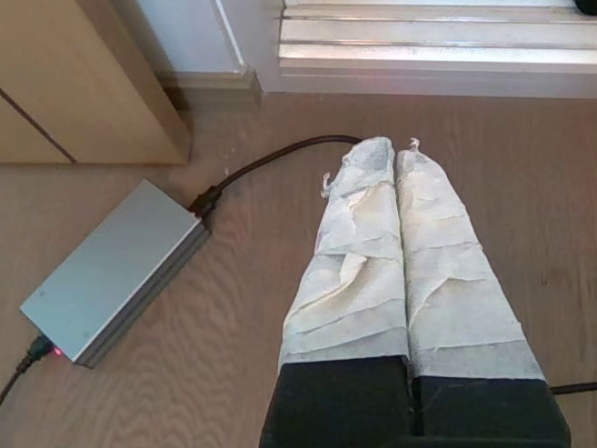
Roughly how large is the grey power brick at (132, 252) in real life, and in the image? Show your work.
Actual size ≈ 21.8 cm
Edges: (51, 343), (177, 203)
Apparent size = √((177 - 51)² + (343 - 203)²) = 188 px
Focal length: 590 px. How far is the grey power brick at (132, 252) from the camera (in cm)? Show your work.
Distance = focal length × actual size / apparent size = 590 × 21.8 / 188 = 68.4 cm
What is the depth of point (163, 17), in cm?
70.2
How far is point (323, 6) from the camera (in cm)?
84.6
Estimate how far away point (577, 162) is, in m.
0.79
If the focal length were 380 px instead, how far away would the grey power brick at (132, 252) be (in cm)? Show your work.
Distance = focal length × actual size / apparent size = 380 × 21.8 / 188 = 44.1 cm
